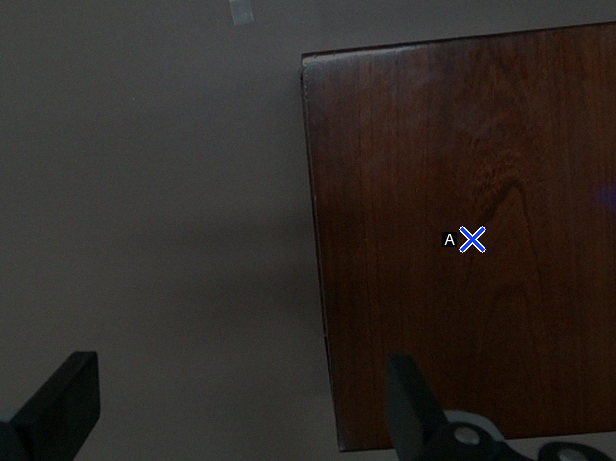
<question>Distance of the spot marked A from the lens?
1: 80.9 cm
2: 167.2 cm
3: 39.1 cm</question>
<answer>3</answer>
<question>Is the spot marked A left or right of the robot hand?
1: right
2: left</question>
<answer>1</answer>
